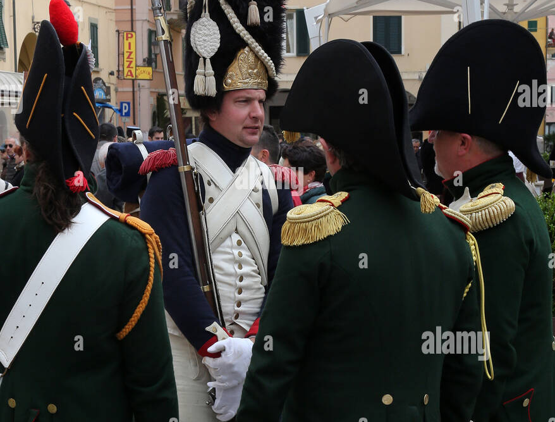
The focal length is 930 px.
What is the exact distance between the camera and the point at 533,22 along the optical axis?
41.0m

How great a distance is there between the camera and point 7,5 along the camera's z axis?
1003 inches

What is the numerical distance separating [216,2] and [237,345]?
46.9 inches

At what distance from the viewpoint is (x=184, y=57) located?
331cm

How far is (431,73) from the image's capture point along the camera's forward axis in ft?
10.0

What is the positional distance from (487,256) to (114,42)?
32.2 m

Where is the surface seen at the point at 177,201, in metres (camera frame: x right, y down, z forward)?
(-0.33, -0.03, 3.04)

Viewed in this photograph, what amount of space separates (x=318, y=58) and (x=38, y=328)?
3.27 ft

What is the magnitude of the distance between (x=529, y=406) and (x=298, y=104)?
3.93 ft

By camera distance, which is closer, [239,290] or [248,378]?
[248,378]

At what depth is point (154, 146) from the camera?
325 centimetres

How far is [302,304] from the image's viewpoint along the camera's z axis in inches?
89.3

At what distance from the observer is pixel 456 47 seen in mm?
3043

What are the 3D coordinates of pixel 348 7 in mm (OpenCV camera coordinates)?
(708, -2022, 9259)

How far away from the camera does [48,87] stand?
7.91 feet

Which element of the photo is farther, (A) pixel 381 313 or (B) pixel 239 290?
(B) pixel 239 290

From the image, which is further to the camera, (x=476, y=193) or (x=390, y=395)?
(x=476, y=193)

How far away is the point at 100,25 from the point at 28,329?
3108cm

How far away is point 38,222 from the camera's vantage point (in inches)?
94.2

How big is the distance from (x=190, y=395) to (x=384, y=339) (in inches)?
35.3

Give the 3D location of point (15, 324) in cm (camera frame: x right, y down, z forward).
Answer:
(-66, 29, 235)
